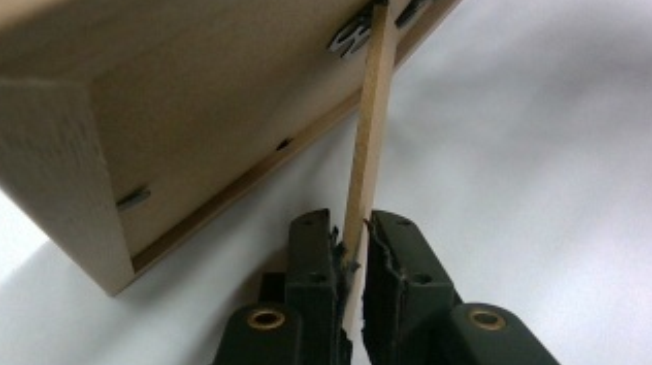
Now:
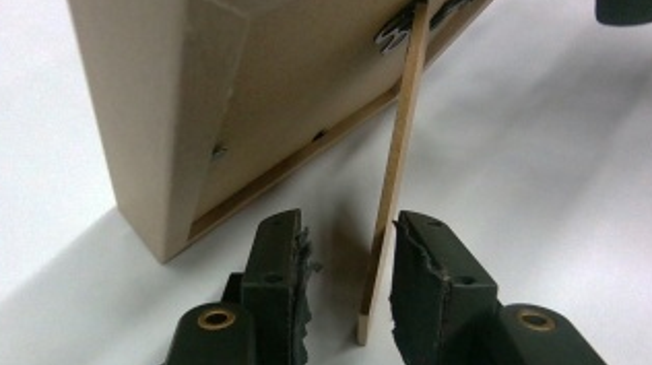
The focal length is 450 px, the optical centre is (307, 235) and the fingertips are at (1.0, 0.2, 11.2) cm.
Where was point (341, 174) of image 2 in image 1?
[317, 177]
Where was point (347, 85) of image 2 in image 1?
[305, 94]
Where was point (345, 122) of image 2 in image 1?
[313, 127]
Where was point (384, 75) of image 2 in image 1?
[350, 77]
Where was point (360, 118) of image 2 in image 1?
[330, 120]
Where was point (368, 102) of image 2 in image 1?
[336, 104]
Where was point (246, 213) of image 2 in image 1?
[204, 235]
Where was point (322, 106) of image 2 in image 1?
[279, 118]
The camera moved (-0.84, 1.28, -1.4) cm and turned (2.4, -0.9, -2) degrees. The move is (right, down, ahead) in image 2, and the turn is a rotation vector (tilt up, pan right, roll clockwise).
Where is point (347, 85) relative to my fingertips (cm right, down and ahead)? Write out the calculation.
In image 1: (305, 94)
Lens distortion: small
Without the rotation = (305, 94) rotated by (-2.4, 0.9, 2) degrees = (317, 115)
Parallax in x = 317 − 347 = -30 px
Pixels from centre = 317 − 307 = 10 px
Depth = (focal length × move right − pixels from centre × move ahead) / parallax = (450 × (-0.84) − 10 × (-1.4)) / (-30) = (-378 − (-14)) / (-30) = -364 / (-30) = 12.1 cm
Right of the camera = (x − centre x) × depth / focal length = (347 − 307) × 12.1 / 450 = 1.1 cm
Down from the camera = (y − centre y) × depth / focal length = (85 − 235) × 12.1 / 450 = -4.0 cm
Offset = (right, down, depth) − fingertips = (1.1, -4.0, 12.1) − (1.0, 0.2, 11.2) = (0.1, -4.2, 0.9) cm
Would the fingertips close on that exact spot? no
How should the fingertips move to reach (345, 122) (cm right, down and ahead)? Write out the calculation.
In image 1: (313, 127)
Lens distortion: small
Without the rotation = (313, 127) rotated by (-2.4, 0.9, 2) degrees = (323, 147)
Parallax in y = 147 − 122 = 25 px
Pixels from centre = 147 − 235 = -88 px
Depth = (focal length × move down − pixels from centre × move ahead) / parallax = (450 × 1.28 − (-88) × (-1.4)) / 25 = (576 − 123.2) / 25 = 452.8 / 25 = 18.1 cm
Right of the camera = (x − centre x) × depth / focal length = (345 − 307) × 18.1 / 450 = 1.5 cm
Down from the camera = (y − centre y) × depth / focal length = (122 − 235) × 18.1 / 450 = -4.5 cm
Offset = (right, down, depth) − fingertips = (1.5, -4.5, 18.1) − (1.0, 0.2, 11.2) = (0.5, -4.7, 6.9) cm
Would the fingertips close on that exact spot? no
